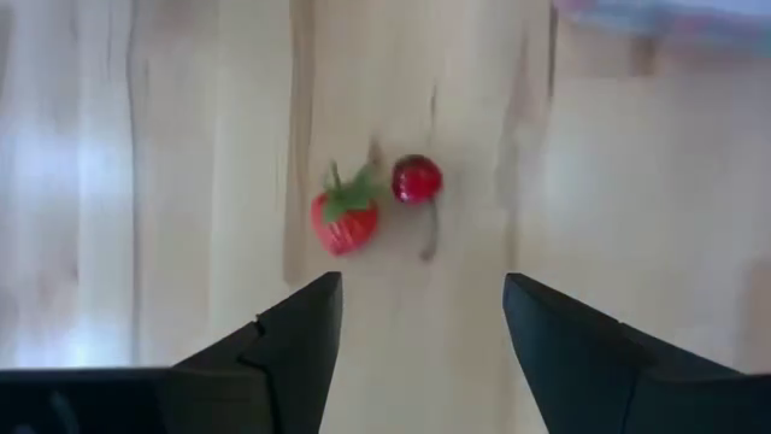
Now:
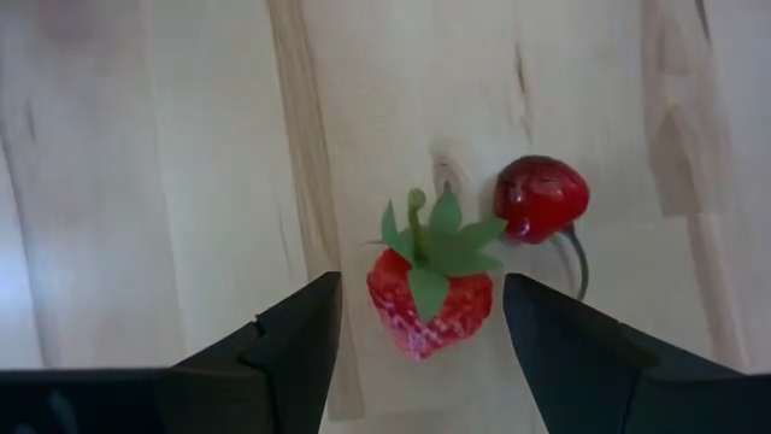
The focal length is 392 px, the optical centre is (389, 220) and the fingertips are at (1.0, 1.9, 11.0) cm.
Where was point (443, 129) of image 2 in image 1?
[380, 124]
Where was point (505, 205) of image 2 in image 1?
[393, 178]
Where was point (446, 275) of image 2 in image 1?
[347, 209]
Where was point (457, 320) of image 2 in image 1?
[349, 235]
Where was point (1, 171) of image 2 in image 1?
[126, 101]
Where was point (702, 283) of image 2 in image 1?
[505, 253]
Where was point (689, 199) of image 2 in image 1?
[512, 201]
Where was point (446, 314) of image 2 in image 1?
[343, 231]
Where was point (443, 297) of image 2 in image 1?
[343, 221]
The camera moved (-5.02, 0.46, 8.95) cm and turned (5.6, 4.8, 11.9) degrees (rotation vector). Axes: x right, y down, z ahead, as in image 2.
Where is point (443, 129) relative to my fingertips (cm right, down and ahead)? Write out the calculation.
In image 1: (380, 124)
Lens distortion: small
Without the rotation = (380, 124) rotated by (-5.6, -4.8, -11.9) degrees = (332, 170)
Parallax in x = 332 − 443 = -111 px
Pixels from centre = 332 − 389 = -57 px
Depth = (focal length × move right − pixels from centre × move ahead) ÷ parallax = (392 × (-5.02) − (-57) × 8.95) ÷ (-111) = (-1967.84 − (-510.15)) ÷ (-111) = -1457.69 ÷ (-111) = 13.1 cm
Right of the camera = (x − centre x) × depth ÷ focal length = (443 − 389) × 13.1 ÷ 392 = 1.8 cm
Down from the camera = (y − centre y) × depth ÷ focal length = (129 − 220) × 13.1 ÷ 392 = -3.0 cm
Offset = (right, down, depth) − fingertips = (1.8, -3.0, 13.1) − (1.0, 1.9, 11.0) = (0.8, -4.9, 2.1) cm
Would the fingertips close on that exact spot? no
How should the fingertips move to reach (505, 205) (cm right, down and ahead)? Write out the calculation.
In image 1: (393, 178)
Lens distortion: small
Without the rotation = (393, 178) rotated by (-5.6, -4.8, -11.9) degrees = (356, 220)
Parallax in x = 356 − 505 = -149 px
Pixels from centre = 356 − 389 = -33 px
Depth = (focal length × move right − pixels from centre × move ahead) ÷ parallax = (392 × (-5.02) − (-33) × 8.95) ÷ (-149) = (-1967.84 − (-295.35)) ÷ (-149) = -1672.49 ÷ (-149) = 11.2 cm
Right of the camera = (x − centre x) × depth ÷ focal length = (505 − 389) × 11.2 ÷ 392 = 3.3 cm
Down from the camera = (y − centre y) × depth ÷ focal length = (205 − 220) × 11.2 ÷ 392 = -0.4 cm
Offset = (right, down, depth) − fingertips = (3.3, -0.4, 11.2) − (1.0, 1.9, 11.0) = (2.3, -2.3, 0.2) cm
Would the fingertips close on that exact spot? no
